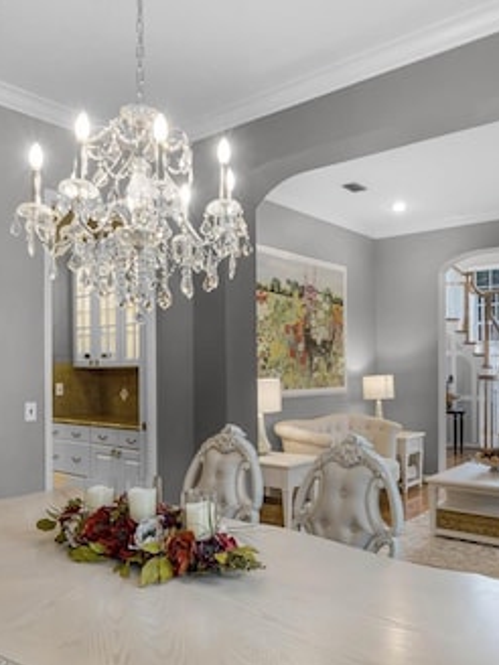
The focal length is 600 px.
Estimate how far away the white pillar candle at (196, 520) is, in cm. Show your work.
Endpoints: (198, 500), (198, 540)
Physical span ≈ 11.1 cm
Span in pixels = 540 - 500 = 40 px
Distance = focal length · physical span / span in pixels = 600 · 11.1 / 40 = 166.5 cm
